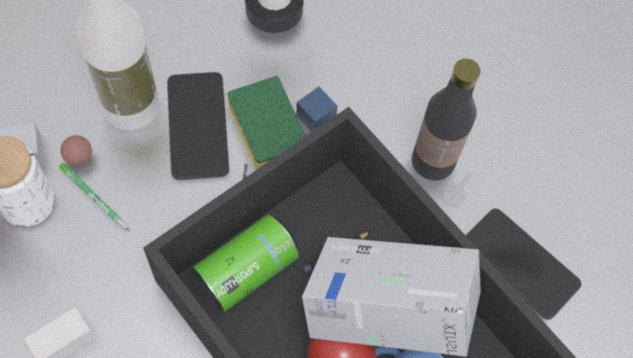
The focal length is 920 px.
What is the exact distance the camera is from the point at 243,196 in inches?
42.60

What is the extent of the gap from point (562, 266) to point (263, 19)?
519 mm

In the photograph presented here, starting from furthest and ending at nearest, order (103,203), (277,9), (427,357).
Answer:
(277,9), (103,203), (427,357)

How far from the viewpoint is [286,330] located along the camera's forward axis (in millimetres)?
1118

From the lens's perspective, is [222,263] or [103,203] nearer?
[222,263]

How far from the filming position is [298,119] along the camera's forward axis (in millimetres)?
1208

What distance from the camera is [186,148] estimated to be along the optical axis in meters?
1.209

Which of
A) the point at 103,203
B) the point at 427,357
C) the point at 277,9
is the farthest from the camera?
the point at 277,9

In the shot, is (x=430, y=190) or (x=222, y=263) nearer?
(x=222, y=263)

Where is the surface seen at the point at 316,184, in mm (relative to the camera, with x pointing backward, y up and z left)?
(-1201, -7, 0)

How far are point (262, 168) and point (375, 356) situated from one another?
9.98 inches

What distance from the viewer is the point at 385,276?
39.23 inches

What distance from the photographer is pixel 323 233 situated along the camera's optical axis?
1173mm

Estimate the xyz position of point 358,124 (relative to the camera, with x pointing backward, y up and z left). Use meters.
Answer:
(-1.108, 0.065, -0.051)

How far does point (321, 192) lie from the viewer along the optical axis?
119.7 cm

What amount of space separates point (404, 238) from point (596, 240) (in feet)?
0.821

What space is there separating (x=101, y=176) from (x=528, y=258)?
561 millimetres

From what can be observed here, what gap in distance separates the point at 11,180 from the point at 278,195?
320mm

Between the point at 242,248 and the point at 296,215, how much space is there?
11.6 cm

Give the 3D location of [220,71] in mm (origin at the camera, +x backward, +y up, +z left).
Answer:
(-1269, 148, 133)

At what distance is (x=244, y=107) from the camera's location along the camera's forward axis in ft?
3.975

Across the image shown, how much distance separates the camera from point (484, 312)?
111.0 cm

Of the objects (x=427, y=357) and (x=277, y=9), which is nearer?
(x=427, y=357)
